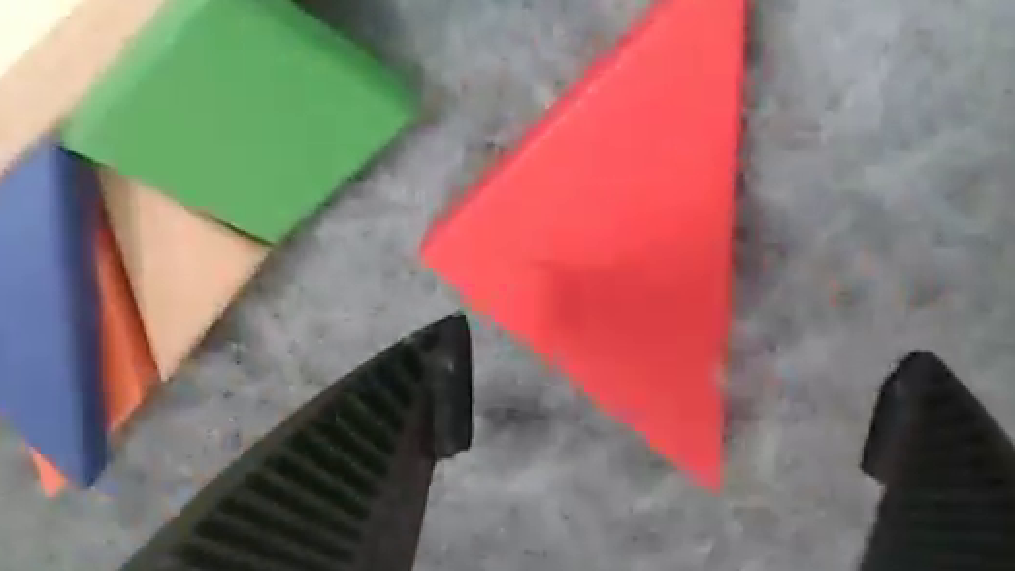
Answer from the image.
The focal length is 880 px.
* **the green square width, estimated (cm):** 3.6
* **the red triangle at <627, 228> to the dark blue triangle at <0, 294> dist (cm):** 10.0
